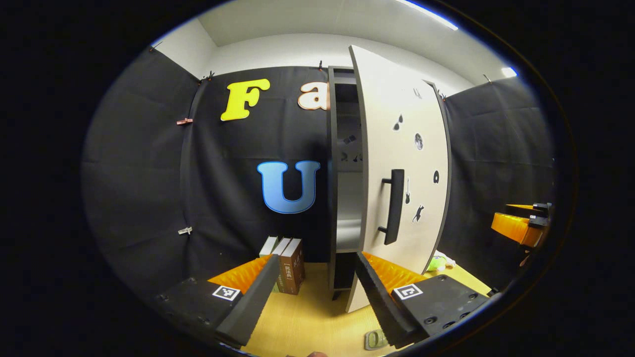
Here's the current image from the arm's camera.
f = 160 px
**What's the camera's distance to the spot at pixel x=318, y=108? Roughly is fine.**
82 cm.

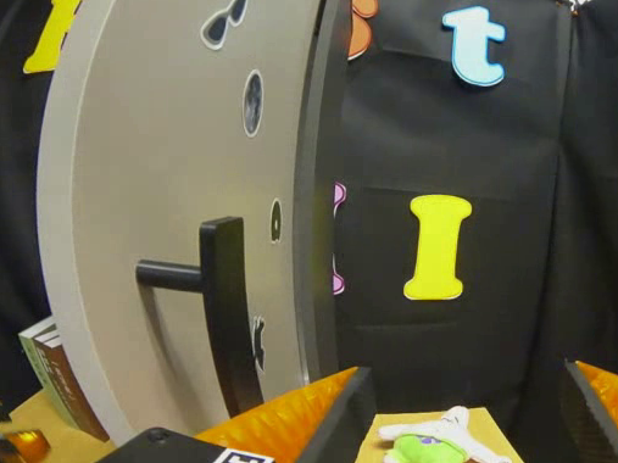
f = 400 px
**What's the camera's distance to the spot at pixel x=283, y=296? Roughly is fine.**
40 cm.

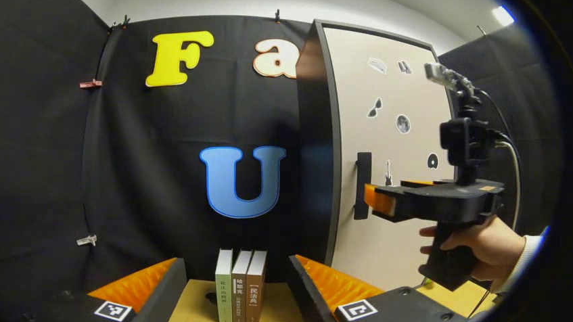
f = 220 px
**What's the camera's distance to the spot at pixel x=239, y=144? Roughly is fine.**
81 cm.

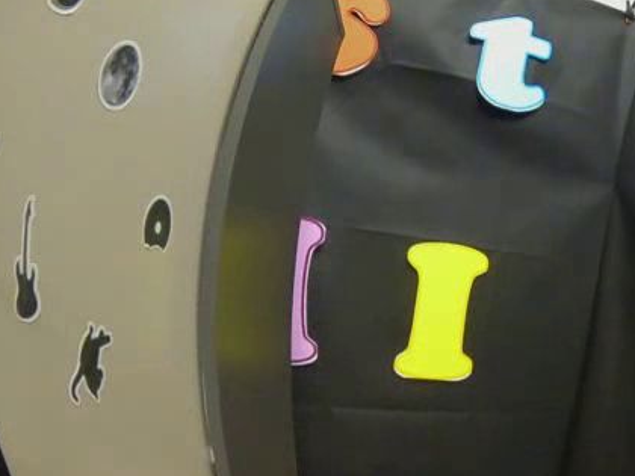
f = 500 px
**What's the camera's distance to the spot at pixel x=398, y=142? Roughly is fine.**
100 cm.

